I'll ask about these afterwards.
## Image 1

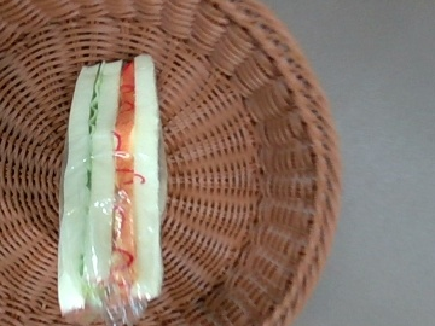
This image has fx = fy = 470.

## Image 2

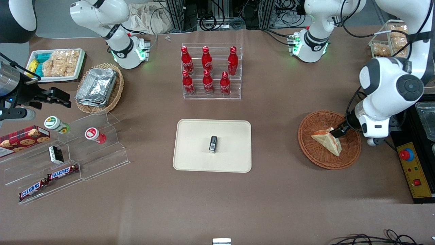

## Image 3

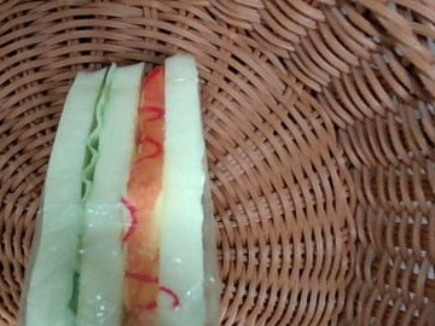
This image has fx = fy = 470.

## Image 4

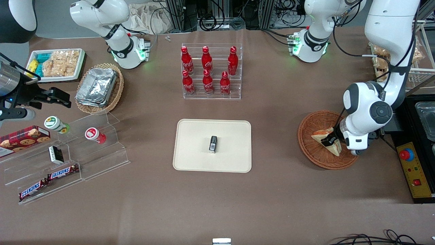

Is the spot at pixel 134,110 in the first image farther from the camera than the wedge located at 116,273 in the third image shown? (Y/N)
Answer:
Y.
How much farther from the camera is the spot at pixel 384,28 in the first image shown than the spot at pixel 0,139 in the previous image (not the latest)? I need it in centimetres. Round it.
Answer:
14 cm.
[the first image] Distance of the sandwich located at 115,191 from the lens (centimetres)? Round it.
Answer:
About 23 cm.
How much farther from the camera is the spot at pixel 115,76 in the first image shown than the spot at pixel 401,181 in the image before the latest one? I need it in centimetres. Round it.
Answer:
9 cm.
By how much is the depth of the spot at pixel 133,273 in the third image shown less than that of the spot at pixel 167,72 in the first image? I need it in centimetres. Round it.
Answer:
18 cm.
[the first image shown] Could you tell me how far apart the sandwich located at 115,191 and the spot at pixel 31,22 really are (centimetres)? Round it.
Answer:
About 13 cm.
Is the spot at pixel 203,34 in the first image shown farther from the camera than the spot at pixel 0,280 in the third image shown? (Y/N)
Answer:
Y.
